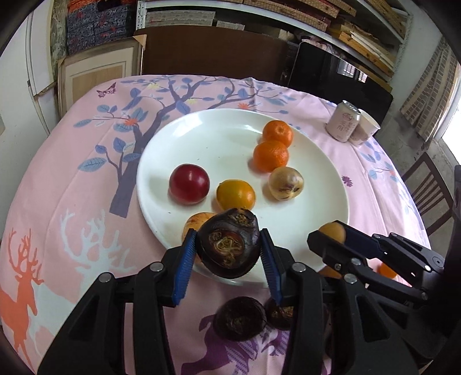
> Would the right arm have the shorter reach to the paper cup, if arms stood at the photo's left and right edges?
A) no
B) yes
B) yes
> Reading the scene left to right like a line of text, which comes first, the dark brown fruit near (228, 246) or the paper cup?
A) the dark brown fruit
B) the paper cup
A) the dark brown fruit
